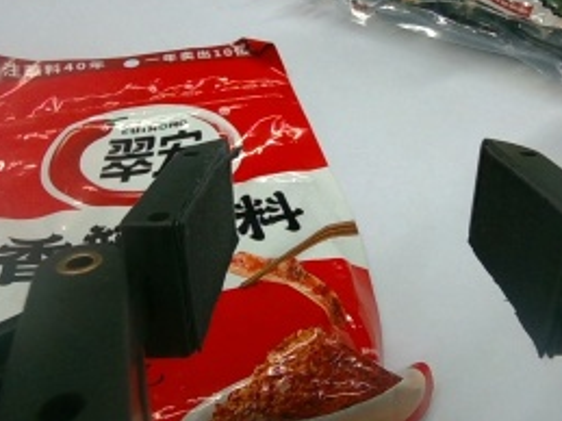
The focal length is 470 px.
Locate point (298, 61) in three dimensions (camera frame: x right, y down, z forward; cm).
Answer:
(1.1, -8.6, 27.2)

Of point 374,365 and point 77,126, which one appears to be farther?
point 77,126

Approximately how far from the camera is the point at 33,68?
0.810ft

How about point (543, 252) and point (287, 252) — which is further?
point (287, 252)

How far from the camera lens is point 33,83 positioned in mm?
242

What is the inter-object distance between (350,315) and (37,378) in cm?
10.8

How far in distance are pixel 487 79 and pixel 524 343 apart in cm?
16.3

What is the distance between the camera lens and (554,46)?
0.25m

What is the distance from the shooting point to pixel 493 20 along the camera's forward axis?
0.27 metres

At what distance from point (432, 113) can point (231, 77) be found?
0.11 metres

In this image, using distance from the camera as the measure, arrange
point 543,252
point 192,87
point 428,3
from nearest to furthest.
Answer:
point 543,252, point 192,87, point 428,3

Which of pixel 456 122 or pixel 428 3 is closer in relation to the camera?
pixel 456 122

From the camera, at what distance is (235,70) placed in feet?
0.84

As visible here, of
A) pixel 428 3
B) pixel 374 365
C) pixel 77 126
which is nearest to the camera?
pixel 374 365

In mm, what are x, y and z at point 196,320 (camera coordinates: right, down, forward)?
(-14, 19, 83)

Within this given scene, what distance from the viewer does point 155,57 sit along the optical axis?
0.26 metres

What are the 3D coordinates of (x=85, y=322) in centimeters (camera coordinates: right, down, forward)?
(-2.6, 1.5, 6.5)

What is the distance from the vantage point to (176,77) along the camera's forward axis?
0.25 meters

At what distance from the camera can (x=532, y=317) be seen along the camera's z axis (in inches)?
3.27

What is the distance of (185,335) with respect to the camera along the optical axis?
83 millimetres

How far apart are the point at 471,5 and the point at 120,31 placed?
0.21 metres

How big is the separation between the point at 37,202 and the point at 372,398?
0.491 feet

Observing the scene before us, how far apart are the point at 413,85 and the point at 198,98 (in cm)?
11.8
